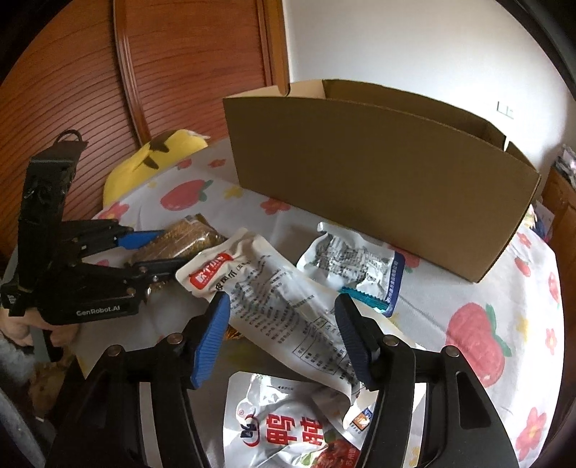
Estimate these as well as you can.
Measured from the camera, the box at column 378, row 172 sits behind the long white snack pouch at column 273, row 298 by 0.9 in.
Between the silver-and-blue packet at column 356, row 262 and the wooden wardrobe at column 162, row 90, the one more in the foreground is the silver-and-blue packet.
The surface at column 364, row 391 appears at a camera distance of 3.5 in.
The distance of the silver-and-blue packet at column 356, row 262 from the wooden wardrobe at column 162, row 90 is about 32.0 in.
